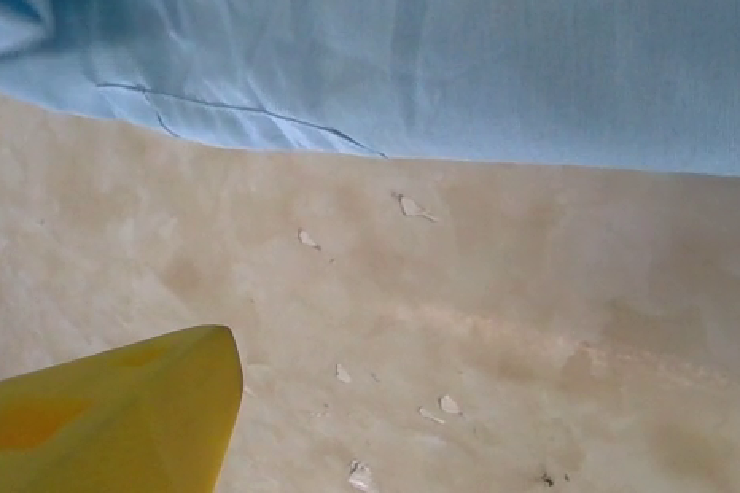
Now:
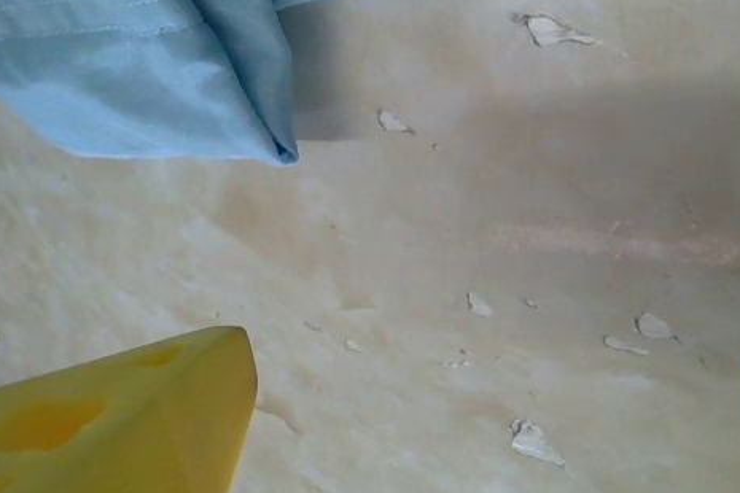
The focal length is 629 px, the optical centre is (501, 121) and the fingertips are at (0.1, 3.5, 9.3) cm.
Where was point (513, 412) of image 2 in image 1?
[353, 455]
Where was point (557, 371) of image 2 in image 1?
[386, 428]
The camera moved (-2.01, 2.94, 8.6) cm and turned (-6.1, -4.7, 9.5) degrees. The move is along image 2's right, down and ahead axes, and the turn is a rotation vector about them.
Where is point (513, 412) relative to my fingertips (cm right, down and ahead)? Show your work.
Match in image 1: (353, 455)
Lens distortion: small
Without the rotation = (353, 455) rotated by (6.1, 4.7, -9.5) degrees = (460, 384)
Parallax in x = 460 - 513 = -53 px
Pixels from centre = 460 - 501 = -41 px
Depth = (focal length × move right - pixels from centre × move ahead) / parallax = (629 × (-2.01) - (-41) × 8.6) / (-53) = (-1264.29 - (-352.6)) / (-53) = -911.69 / (-53) = 17.2 cm
Right of the camera = (x - centre x) × depth / focal length = (513 - 501) × 17.2 / 629 = 0.3 cm
Down from the camera = (y - centre y) × depth / focal length = (412 - 121) × 17.2 / 629 = 8.0 cm
Offset = (right, down, depth) - fingertips = (0.3, 8.0, 17.2) - (0.1, 3.5, 9.3) = (0.2, 4.5, 7.9) cm
Would the fingertips close on that exact spot? no
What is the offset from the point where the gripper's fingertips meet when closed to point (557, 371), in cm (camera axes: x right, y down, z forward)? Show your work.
Match in image 1: (386, 428)
Lens distortion: small
Without the rotation = (386, 428) rotated by (6.1, 4.7, -9.5) degrees = (486, 357)
Parallax in x = 486 - 557 = -71 px
Pixels from centre = 486 - 501 = -15 px
Depth = (focal length × move right - pixels from centre × move ahead) / parallax = (629 × (-2.01) - (-15) × 8.6) / (-71) = (-1264.29 - (-129)) / (-71) = -1135.29 / (-71) = 16.0 cm
Right of the camera = (x - centre x) × depth / focal length = (557 - 501) × 16.0 / 629 = 1.4 cm
Down from the camera = (y - centre y) × depth / focal length = (371 - 121) × 16.0 / 629 = 6.4 cm
Offset = (right, down, depth) - fingertips = (1.4, 6.4, 16.0) - (0.1, 3.5, 9.3) = (1.3, 2.9, 6.7) cm
Would the fingertips close on that exact spot? no
